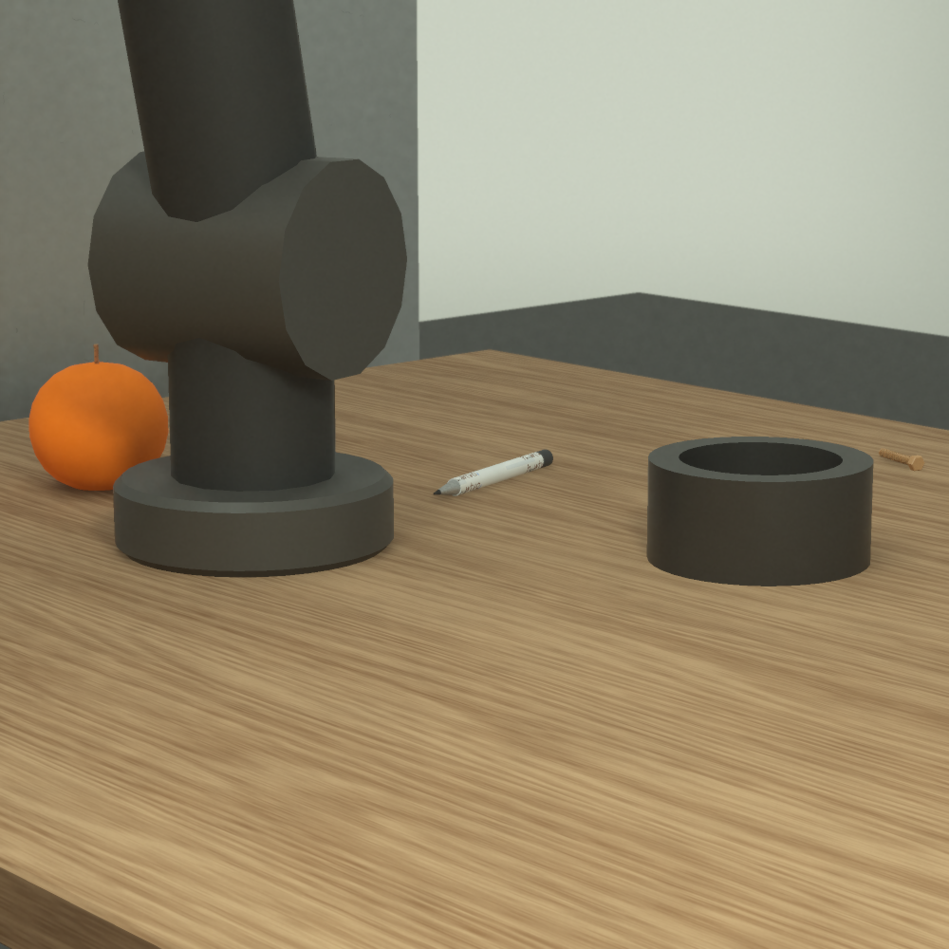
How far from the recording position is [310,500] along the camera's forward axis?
1.153m

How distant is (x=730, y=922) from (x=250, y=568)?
44.6cm

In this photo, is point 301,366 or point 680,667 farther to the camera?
point 301,366

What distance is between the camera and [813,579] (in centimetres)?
113.8

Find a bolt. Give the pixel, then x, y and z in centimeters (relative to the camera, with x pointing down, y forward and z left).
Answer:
(903,458), at (-0.9, 138.5, -23.6)

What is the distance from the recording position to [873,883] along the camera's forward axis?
2.557 feet

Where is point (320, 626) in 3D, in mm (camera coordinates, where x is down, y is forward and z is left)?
(65, 1070, 65)

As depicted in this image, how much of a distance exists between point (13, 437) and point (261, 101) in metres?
0.420

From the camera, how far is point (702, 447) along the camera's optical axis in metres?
1.204

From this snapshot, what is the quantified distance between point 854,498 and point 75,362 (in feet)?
2.231

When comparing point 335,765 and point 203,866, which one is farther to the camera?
point 335,765

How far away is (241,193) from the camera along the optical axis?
113.3cm

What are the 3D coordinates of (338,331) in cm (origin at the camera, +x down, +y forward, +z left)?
(-6.5, 115.7, 6.2)

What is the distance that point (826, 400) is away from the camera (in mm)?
5926

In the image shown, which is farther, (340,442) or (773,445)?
(340,442)

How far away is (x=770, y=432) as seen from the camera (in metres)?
1.485

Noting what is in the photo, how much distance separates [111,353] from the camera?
1.678 m

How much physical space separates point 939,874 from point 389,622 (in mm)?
348
